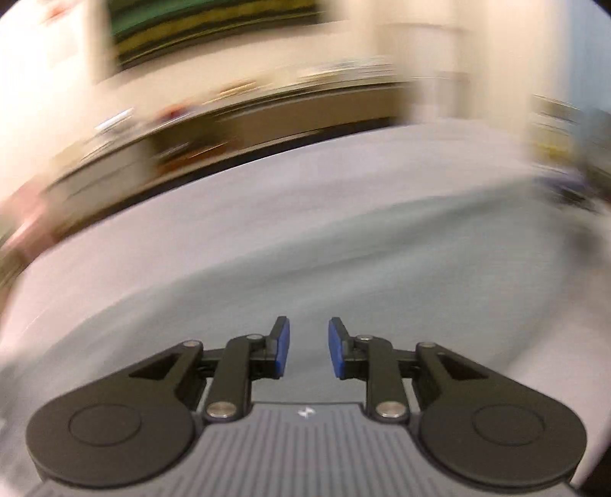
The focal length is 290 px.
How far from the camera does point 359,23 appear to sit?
1.407 metres

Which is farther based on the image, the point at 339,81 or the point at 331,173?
the point at 339,81

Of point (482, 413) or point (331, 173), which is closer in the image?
point (482, 413)

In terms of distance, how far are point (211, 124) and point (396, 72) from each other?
130.4 centimetres

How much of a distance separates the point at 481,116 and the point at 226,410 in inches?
84.55

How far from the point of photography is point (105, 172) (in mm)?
1195

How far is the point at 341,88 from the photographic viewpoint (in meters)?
1.417

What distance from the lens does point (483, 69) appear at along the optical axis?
4.253 ft

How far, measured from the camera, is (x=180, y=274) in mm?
360

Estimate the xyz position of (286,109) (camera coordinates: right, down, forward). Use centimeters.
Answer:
(-12.3, -82.1, 136.8)

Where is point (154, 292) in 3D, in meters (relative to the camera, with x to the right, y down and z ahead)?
(-0.208, 0.038, 0.341)

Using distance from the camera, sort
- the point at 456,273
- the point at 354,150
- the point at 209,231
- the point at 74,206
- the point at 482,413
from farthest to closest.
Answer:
the point at 74,206 → the point at 354,150 → the point at 209,231 → the point at 456,273 → the point at 482,413

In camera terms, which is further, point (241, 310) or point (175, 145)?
point (175, 145)

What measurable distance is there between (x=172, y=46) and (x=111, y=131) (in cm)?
62.3

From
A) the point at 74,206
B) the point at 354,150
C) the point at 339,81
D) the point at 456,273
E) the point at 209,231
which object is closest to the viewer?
the point at 456,273

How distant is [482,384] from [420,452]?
2.8 centimetres

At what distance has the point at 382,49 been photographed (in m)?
1.584

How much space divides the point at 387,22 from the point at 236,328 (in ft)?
7.269

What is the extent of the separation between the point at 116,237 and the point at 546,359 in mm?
676

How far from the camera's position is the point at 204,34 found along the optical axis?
3.725 feet

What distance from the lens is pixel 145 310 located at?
0.319 meters

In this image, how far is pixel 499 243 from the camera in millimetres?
321

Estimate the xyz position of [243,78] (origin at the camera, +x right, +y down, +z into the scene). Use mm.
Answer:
(-407, -1139, 1460)
